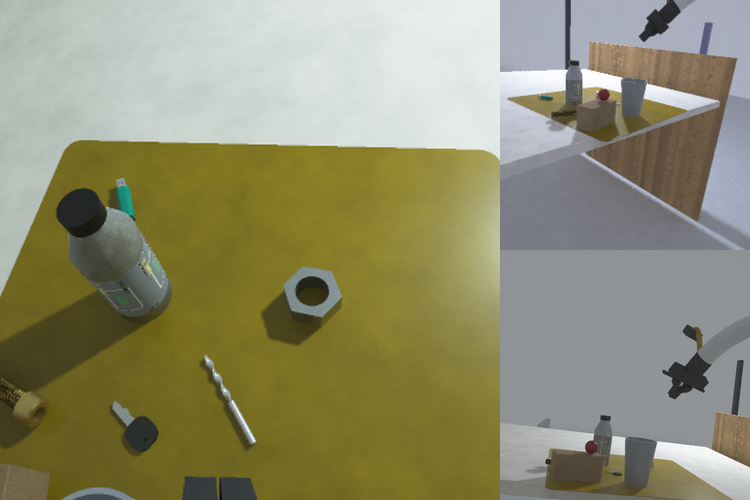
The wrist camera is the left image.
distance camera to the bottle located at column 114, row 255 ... 32.2 cm
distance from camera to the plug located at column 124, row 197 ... 46.2 cm
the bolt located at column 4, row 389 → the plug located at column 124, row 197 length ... 20.2 cm
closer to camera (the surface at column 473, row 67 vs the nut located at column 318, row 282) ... the nut located at column 318, row 282
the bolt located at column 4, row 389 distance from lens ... 37.3 cm
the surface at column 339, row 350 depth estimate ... 37.9 cm
